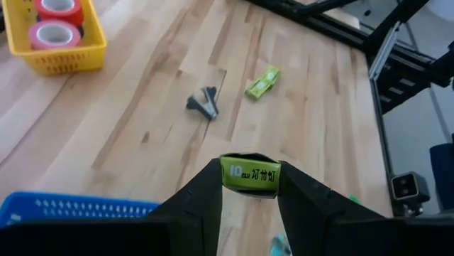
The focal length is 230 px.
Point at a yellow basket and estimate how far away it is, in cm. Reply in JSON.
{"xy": [56, 58], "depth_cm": 32.3}
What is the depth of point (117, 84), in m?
0.38
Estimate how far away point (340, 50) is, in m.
0.64
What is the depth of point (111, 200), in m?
0.24
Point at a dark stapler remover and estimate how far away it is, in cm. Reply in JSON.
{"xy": [201, 106], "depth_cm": 38.5}
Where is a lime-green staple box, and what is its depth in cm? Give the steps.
Location: (250, 173)
Endpoints: (247, 194), (251, 159)
Size in pixels = √((251 - 247)² + (194 - 159)²) = 35 px
Real size ≈ 1.5 cm
Depth = focal length · real size / size in pixels = 230 · 1.5 / 35 = 9.9 cm
